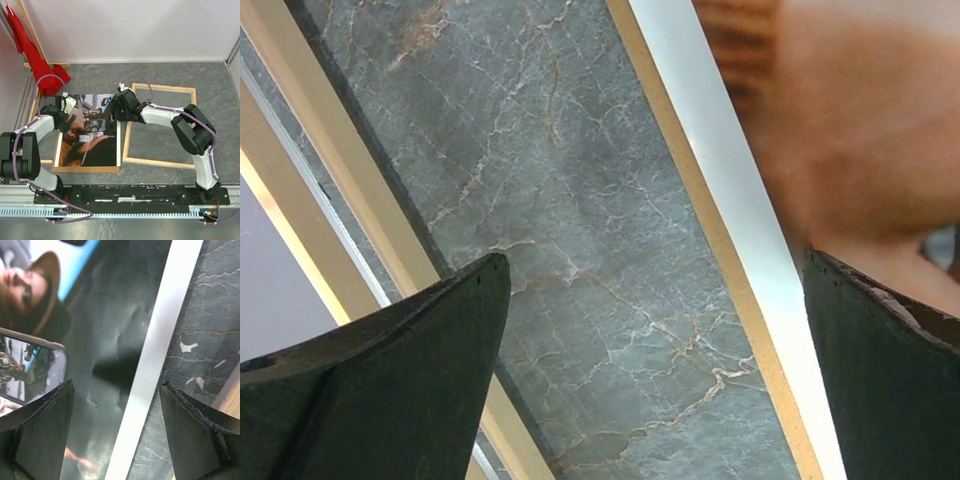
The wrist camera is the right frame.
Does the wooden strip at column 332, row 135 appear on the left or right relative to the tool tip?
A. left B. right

A

